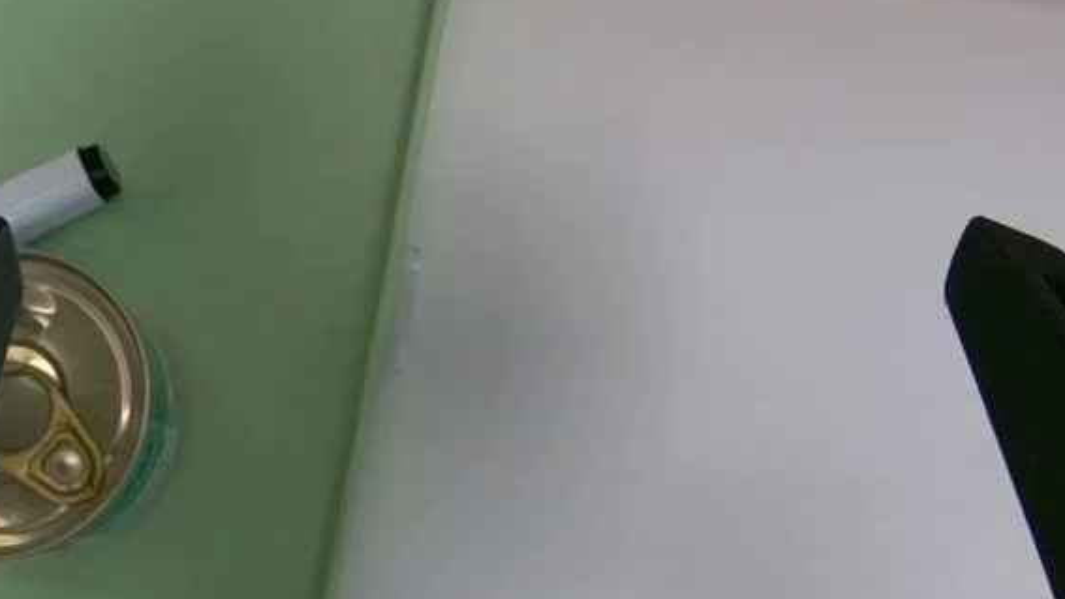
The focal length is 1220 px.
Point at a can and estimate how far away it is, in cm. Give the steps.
Pixel: (85, 432)
Endpoints: (53, 547), (111, 296)
Span in pixels = √((111 − 53)² + (547 − 296)²) = 258 px
Real span ≈ 5.4 cm
Distance = focal length × real span ÷ span in pixels = 1220 × 5.4 ÷ 258 = 25.5 cm
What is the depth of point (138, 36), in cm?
31.4
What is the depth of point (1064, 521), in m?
0.09
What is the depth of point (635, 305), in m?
0.29
